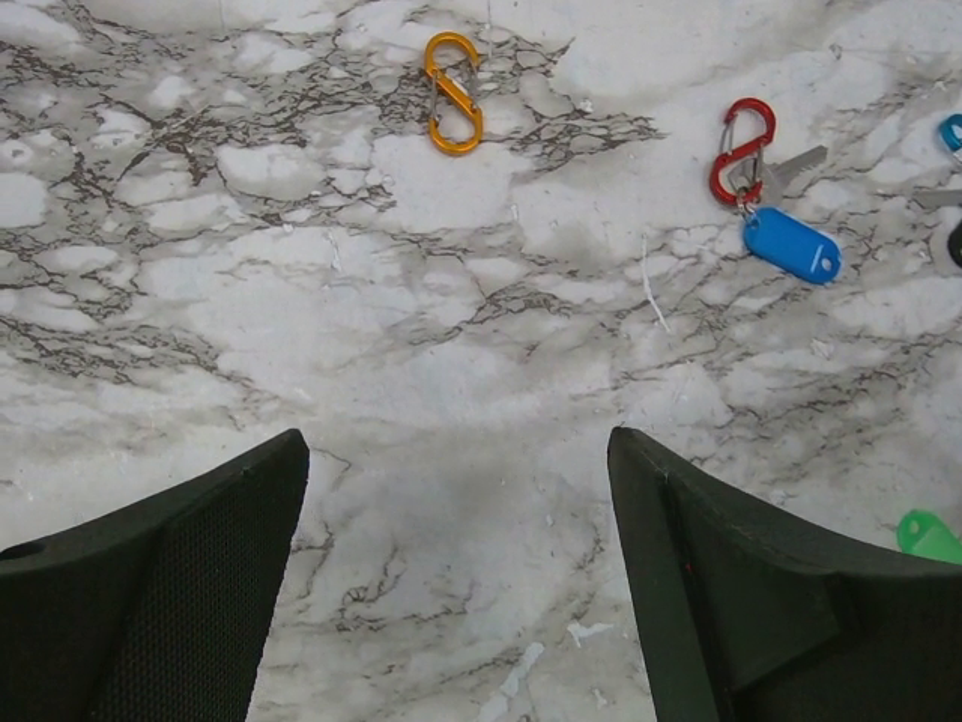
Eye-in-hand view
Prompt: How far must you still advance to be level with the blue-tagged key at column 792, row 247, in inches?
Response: 4.8 in

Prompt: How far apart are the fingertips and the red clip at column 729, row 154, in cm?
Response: 19.3 cm

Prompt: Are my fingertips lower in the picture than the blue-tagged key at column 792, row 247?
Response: Yes

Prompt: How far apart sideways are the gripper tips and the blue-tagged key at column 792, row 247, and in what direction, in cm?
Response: Right by 14.2 cm

